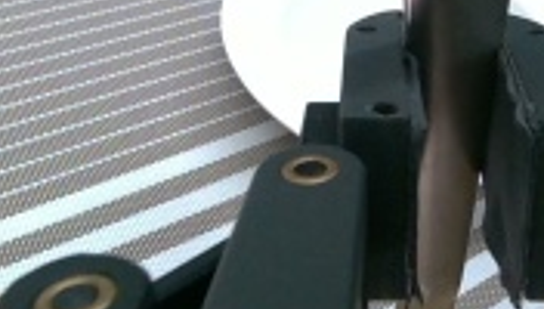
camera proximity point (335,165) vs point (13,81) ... point (335,165)
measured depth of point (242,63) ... 319 mm
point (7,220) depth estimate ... 303 mm
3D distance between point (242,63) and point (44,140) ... 96 mm
